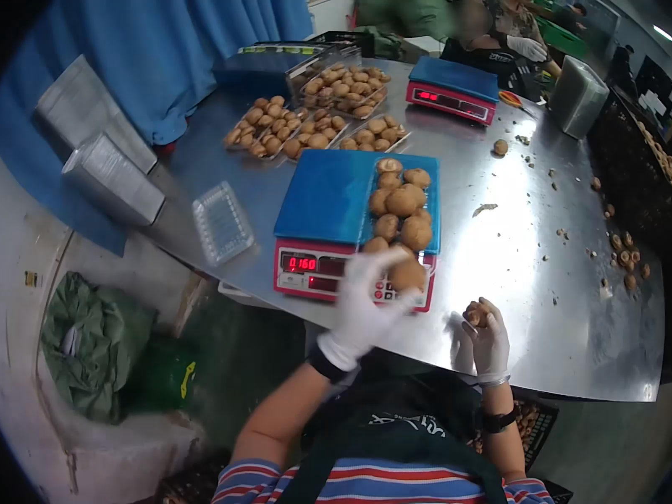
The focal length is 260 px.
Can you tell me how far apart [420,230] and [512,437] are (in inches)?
14.96

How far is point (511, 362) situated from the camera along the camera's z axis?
393 millimetres

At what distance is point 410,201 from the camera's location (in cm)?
38.7

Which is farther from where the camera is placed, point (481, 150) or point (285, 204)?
point (481, 150)

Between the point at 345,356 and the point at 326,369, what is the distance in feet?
0.106

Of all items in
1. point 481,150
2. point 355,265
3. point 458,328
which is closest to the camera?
point 355,265

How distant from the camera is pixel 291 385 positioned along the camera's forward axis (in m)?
0.318

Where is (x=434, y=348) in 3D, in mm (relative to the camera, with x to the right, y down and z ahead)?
(181, 181, 432)

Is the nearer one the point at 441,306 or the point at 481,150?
the point at 441,306

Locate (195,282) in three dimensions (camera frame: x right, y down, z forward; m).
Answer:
(-0.860, 0.182, 1.396)

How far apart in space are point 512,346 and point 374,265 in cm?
37.2

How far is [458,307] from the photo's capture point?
461 mm

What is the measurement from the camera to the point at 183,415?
3.432ft

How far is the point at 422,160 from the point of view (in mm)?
472

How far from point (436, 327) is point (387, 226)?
0.736 ft

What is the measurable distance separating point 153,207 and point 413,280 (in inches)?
31.21

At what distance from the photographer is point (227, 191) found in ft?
2.126

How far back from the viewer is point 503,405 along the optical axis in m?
0.289

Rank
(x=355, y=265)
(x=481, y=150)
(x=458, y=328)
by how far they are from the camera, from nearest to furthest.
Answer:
(x=355, y=265) < (x=458, y=328) < (x=481, y=150)

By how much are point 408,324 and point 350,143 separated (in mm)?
466

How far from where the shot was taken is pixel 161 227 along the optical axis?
65.8 cm

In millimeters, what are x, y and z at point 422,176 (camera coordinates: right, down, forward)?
(152, -135, 428)
